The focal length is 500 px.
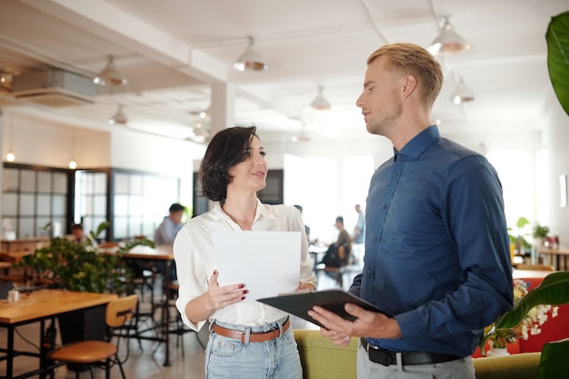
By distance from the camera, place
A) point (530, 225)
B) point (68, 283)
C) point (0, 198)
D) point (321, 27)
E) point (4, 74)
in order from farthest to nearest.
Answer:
point (530, 225) > point (0, 198) > point (4, 74) > point (321, 27) > point (68, 283)

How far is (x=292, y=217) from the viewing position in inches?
80.8

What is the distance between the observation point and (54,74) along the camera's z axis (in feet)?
26.7

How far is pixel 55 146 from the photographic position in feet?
41.6

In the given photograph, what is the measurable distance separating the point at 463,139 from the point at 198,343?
10.8 m

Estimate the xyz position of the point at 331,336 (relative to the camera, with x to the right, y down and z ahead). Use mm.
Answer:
(137, 430, 1458)

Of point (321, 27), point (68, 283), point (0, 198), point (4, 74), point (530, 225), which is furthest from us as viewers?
point (530, 225)

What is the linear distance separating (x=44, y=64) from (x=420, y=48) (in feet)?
26.1

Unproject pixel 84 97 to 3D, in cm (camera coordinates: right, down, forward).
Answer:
(-344, -157, 856)

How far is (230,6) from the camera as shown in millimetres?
5715

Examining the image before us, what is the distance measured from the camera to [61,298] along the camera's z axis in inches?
173

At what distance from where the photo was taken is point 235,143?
1.98 m

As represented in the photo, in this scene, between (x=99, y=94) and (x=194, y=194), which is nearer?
(x=99, y=94)

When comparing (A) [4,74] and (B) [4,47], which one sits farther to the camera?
(A) [4,74]

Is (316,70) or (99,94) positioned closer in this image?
(316,70)

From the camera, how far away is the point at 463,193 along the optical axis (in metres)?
1.32

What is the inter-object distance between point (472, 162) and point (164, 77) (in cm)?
771

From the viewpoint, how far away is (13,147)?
11422 millimetres

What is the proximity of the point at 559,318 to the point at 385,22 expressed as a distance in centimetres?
399

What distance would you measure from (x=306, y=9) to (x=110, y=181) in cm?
864

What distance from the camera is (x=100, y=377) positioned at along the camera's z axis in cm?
491

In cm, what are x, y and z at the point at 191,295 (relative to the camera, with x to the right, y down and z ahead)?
(-34, 39, 183)

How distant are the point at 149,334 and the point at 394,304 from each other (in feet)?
19.2
